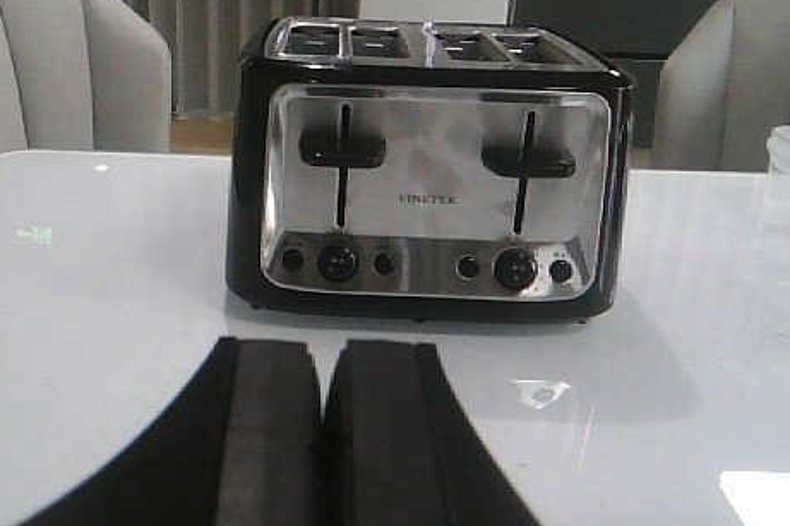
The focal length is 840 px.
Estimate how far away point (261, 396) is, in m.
0.10
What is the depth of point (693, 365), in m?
0.54
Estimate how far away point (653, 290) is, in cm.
64.9
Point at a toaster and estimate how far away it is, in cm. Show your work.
Location: (429, 189)
Edge pixels: (232, 160), (626, 179)
Apparent span = √((626 − 232)² + (179 − 160)²) = 394 px
Actual span ≈ 25.2 cm
Distance from the camera = focal length × actual span ÷ apparent span = 840 × 25.2 ÷ 394 = 53.7 cm
